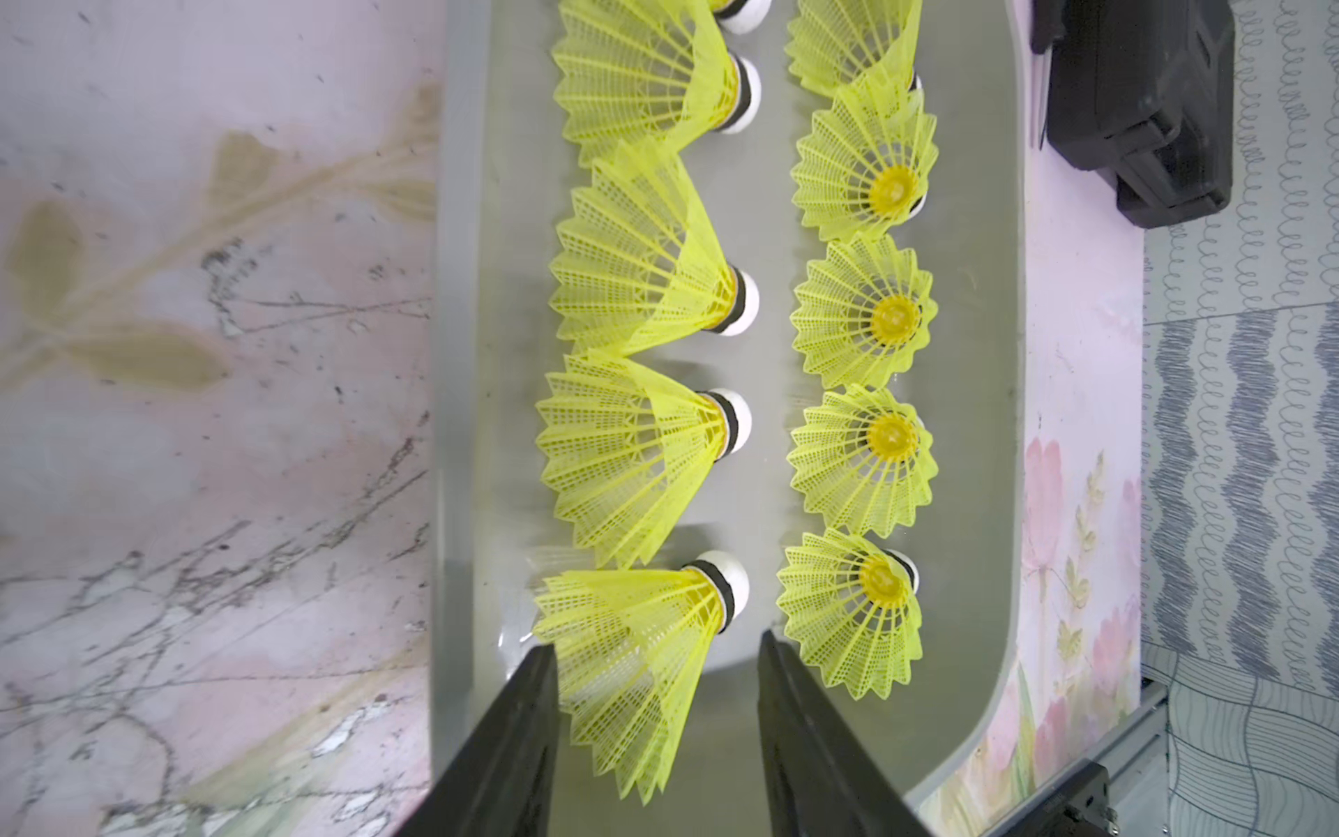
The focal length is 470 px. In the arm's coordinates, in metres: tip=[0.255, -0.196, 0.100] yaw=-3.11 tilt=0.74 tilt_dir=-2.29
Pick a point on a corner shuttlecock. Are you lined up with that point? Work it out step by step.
Corner shuttlecock: pixel (622, 617)
Spot straight below the gripper: (549, 582)
Offset right in the image ≈ 0.016 m
Offset up in the image ≈ -0.008 m
Image right, in the arm's axes = (cos(yaw), sin(yaw)) = (cos(-3.11), sin(-3.11)) = (-1.000, -0.032)
Image up, in the arm's axes = (-sin(yaw), cos(yaw)) = (0.032, -1.000)
Move = offset right × image right + offset up × image up = 0.016 × (-1.000, -0.032) + (-0.008) × (0.032, -1.000) = (-0.016, 0.007) m
Target = tip + move = (0.255, -0.196) + (-0.016, 0.007) = (0.239, -0.189) m
Distance to move = √((-0.016)² + 0.007²) = 0.017 m
Lined up (within 0.02 m)? 0.017 < 0.02, so yes
